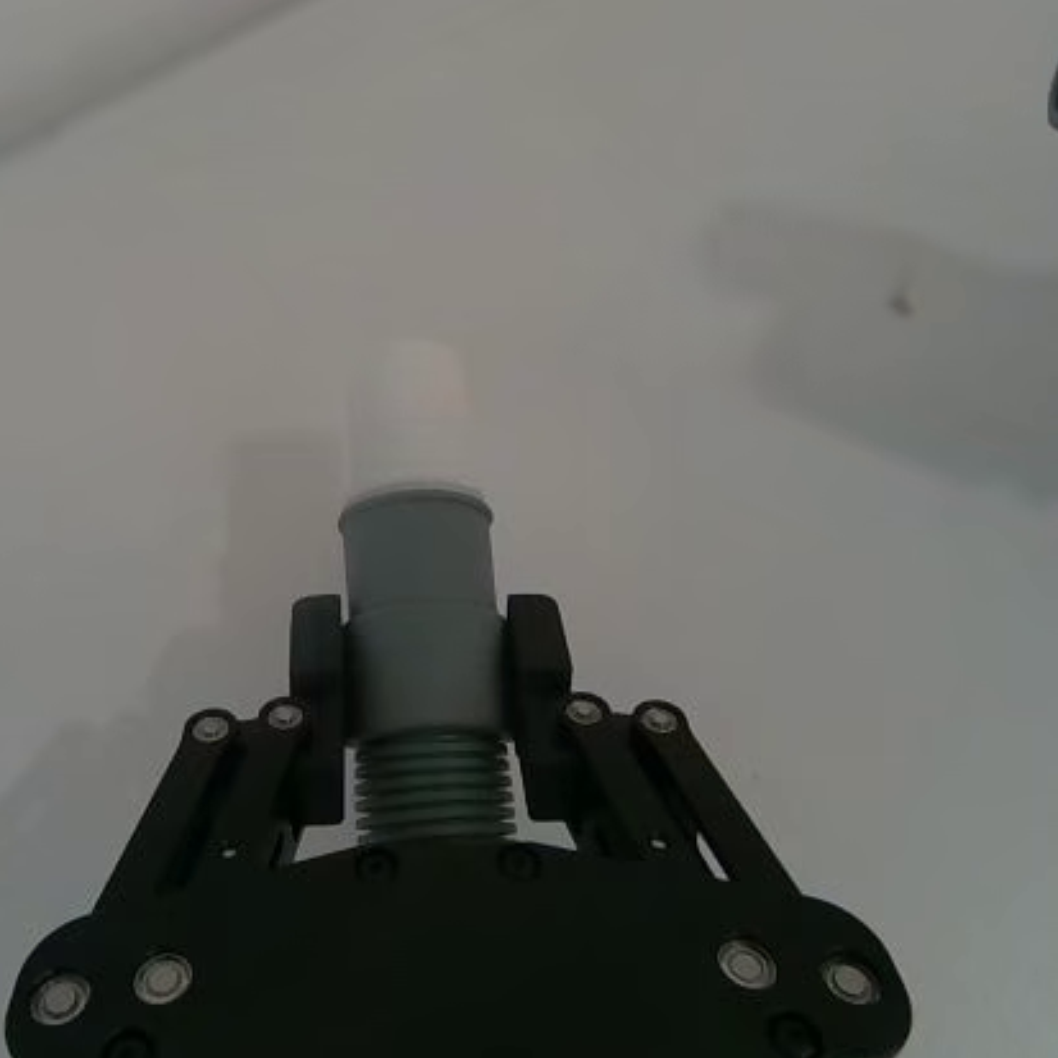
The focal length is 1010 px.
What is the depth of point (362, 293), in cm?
27.0
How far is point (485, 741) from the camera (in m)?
0.150
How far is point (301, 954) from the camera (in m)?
0.099
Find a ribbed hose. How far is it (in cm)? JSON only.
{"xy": [429, 782], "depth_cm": 14.7}
